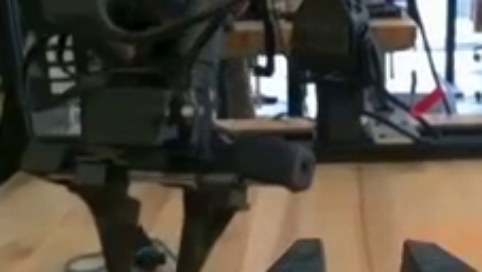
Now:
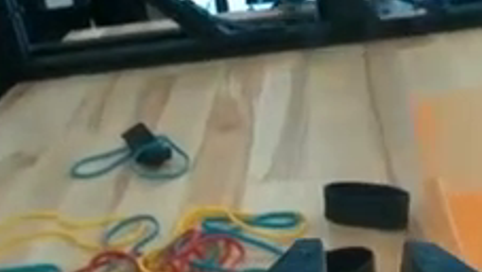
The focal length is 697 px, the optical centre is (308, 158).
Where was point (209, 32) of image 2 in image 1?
[210, 141]
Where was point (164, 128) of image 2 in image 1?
[160, 232]
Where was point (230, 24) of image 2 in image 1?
[232, 134]
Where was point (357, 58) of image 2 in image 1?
[351, 179]
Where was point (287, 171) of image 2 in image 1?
out of view
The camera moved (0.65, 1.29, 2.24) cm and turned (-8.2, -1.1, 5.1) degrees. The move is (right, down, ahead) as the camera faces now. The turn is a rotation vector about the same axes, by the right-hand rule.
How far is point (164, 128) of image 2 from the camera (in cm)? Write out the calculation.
Same point in image 1: (160, 232)
Lens distortion: small
Corrected for the turn = (160, 232) rotated by (8.2, 1.1, -5.1) degrees = (177, 144)
Parallax in y = 144 − 128 = 16 px
Pixels from centre = 144 − 158 = -14 px
Depth = (focal length × move down − pixels from centre × move ahead) ÷ parallax = (697 × 1.29 − (-14) × 2.24) ÷ 16 = (899.13 − (-31.36)) ÷ 16 = 930.49 ÷ 16 = 58.2 cm
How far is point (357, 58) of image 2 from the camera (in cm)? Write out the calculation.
Same point in image 1: (351, 179)
Lens distortion: small
Corrected for the turn = (351, 179) rotated by (8.2, 1.1, -5.1) degrees = (362, 74)
Parallax in y = 74 − 58 = 16 px
Pixels from centre = 74 − 158 = -84 px
Depth = (focal length × move down − pixels from centre × move ahead) ÷ parallax = (697 × 1.29 − (-84) × 2.24) ÷ 16 = (899.13 − (-188.16)) ÷ 16 = 1087.29 ÷ 16 = 68.0 cm
